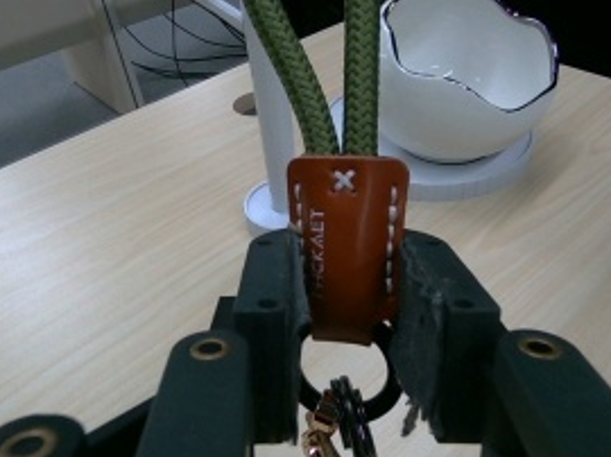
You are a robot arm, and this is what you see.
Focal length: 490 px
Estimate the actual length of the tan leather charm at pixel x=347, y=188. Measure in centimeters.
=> That's around 3.5 centimeters.
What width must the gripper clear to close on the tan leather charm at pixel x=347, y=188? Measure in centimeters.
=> That'd be about 1.8 centimeters.
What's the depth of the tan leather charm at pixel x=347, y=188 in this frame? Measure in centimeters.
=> 8.8 centimeters, roughly.
